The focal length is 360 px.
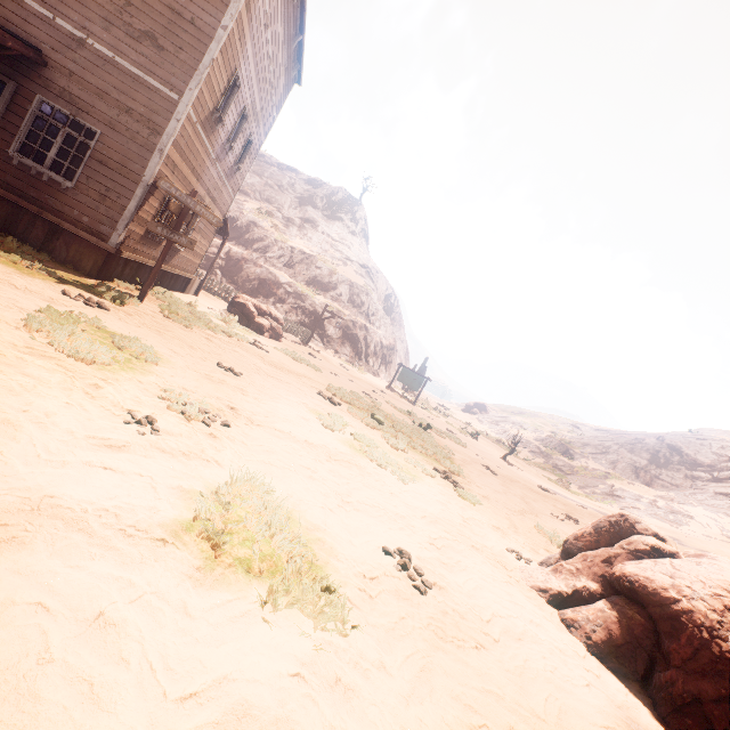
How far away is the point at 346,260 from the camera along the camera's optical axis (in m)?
40.7

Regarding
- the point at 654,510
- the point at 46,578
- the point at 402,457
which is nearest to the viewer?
the point at 46,578

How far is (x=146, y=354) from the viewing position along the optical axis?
6086mm

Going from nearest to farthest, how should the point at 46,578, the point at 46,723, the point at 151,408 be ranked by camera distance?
1. the point at 46,723
2. the point at 46,578
3. the point at 151,408

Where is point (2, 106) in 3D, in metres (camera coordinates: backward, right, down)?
(-8.27, -8.20, -5.85)

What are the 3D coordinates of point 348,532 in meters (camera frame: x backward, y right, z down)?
(-4.07, -0.18, 1.87)

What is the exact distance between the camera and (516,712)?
2.76m

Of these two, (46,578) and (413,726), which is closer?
(46,578)

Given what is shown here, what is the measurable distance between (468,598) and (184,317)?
9713 mm

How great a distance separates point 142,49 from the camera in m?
8.70

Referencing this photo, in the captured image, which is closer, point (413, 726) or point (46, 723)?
point (46, 723)

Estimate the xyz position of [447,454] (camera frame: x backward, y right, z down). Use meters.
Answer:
(-12.20, 2.76, 2.99)

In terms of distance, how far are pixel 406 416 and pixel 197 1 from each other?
14.9 m

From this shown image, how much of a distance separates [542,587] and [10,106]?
14.3 m

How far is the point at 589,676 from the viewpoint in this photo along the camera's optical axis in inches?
148

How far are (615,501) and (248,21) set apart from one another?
2969 centimetres

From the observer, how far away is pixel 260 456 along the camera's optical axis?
15.4ft

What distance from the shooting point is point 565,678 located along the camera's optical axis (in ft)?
11.5

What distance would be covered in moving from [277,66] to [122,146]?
25.8ft

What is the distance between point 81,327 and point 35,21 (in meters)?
8.08

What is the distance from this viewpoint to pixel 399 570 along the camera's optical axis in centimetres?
376

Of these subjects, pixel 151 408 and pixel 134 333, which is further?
pixel 134 333

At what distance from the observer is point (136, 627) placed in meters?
1.88
